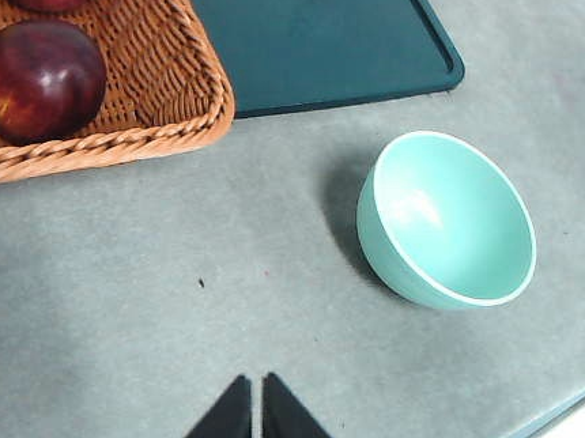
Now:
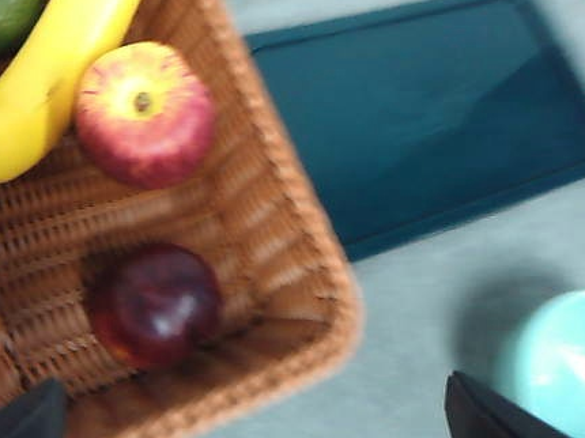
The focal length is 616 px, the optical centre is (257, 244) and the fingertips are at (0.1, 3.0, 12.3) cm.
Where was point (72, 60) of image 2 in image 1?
out of view
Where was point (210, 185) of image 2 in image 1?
[105, 21]
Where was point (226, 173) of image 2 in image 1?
[121, 6]
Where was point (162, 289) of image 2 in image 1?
[49, 43]
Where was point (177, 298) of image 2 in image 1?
[63, 58]
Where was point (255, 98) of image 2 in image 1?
out of view
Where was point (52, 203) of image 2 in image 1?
out of view
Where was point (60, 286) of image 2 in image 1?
out of view
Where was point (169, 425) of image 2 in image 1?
[47, 151]
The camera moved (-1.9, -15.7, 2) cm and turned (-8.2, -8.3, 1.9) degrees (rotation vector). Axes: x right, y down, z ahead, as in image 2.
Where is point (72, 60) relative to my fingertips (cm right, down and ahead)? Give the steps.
Match in image 1: out of view, so can't triangulate
Depth ≈ 31.2 cm
Right of the camera = (x - centre x) · depth / focal length = (72 - 257) · 31.2 / 616 = -9.4 cm
Down from the camera = (y - centre y) · depth / focal length = (60 - 244) · 31.2 / 616 = -9.3 cm
Offset = (right, down, depth) - fingertips = (-9.4, -9.3, 31.2) - (0.1, 3.0, 12.3) = (-9.5, -12.3, 18.9) cm
Between the fingers? no
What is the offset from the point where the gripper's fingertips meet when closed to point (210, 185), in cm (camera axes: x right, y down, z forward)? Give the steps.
Match in image 1: (105, 21)
Lens distortion: small
With the camera's turn undone = (105, 21) rotated by (8.2, 8.3, -1.9) degrees = (182, -73)
Parallax in y = -73 - 185 = -258 px
Pixels from centre = -73 - 244 = -317 px
Depth = (focal length · move down - pixels from centre · move ahead) / parallax = (616 · (-15.7) - (-317) · 2) / (-258) = (-9671.2 - (-634)) / (-258) = -9037.2 / (-258) = 35.0 cm
Right of the camera = (x - centre x) · depth / focal length = (210 - 257) · 35.0 / 616 = -2.7 cm
Down from the camera = (y - centre y) · depth / focal length = (185 - 244) · 35.0 / 616 = -3.4 cm
Offset = (right, down, depth) - fingertips = (-2.7, -3.4, 35.0) - (0.1, 3.0, 12.3) = (-2.8, -6.4, 22.7) cm
Between the fingers? no
